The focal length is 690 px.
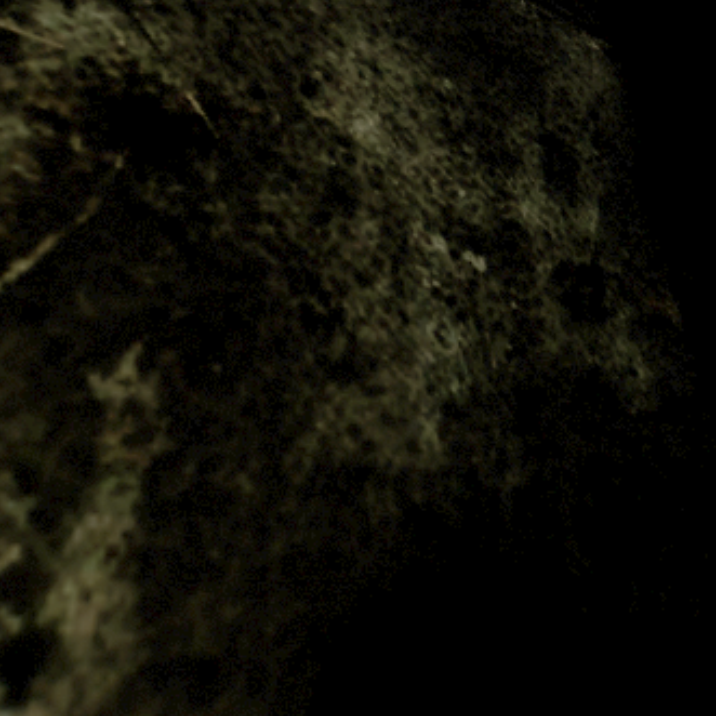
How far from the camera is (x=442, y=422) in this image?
259 centimetres

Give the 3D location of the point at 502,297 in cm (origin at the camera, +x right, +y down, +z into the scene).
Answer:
(63, -28, 300)

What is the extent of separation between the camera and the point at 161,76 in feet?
7.92

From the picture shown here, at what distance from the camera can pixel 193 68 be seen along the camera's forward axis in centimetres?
251

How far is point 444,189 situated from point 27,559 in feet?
7.06

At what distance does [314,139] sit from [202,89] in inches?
19.1

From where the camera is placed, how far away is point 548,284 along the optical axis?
3192 mm

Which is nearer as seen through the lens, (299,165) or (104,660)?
(104,660)

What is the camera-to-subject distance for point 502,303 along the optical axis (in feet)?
9.78

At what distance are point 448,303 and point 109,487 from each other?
149 cm

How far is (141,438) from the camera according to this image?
199 centimetres

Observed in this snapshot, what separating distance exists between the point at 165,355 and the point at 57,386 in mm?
319

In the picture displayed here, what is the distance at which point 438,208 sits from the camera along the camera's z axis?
9.73ft

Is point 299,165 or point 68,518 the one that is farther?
point 299,165

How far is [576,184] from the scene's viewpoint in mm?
3609

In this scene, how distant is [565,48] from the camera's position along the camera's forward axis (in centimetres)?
408

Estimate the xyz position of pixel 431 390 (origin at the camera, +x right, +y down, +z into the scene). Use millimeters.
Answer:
(274, 101, 2611)

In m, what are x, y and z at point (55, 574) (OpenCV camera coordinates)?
(-0.75, 0.52, 1.78)

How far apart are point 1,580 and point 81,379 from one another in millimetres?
528

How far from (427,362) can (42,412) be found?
136cm
